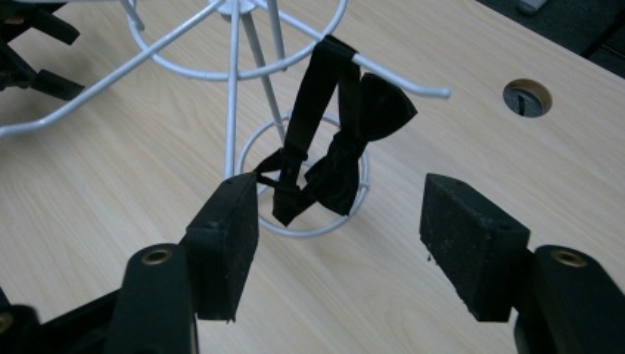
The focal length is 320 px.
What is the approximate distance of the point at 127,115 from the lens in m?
0.376

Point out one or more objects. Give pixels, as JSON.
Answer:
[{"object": "bow tie", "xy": [347, 148]}]

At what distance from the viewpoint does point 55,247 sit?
12.74 inches

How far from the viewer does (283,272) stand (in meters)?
0.298

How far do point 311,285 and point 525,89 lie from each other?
1.064ft

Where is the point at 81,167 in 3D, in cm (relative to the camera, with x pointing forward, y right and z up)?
(35.6, -25.7, 1.0)

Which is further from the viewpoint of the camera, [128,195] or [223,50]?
[223,50]

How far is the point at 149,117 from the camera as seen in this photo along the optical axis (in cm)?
37.3

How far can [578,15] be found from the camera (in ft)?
3.792

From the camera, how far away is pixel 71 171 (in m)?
0.355

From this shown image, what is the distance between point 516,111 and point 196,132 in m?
0.359

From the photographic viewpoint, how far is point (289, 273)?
0.297 m

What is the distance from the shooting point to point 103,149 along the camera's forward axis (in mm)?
362

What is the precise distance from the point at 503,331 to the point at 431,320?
59mm

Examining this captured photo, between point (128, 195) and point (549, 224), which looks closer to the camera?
point (549, 224)

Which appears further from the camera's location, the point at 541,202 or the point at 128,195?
the point at 128,195

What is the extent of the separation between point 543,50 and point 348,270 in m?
0.334

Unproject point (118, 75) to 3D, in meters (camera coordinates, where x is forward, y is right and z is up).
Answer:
(0.129, -0.078, 0.041)
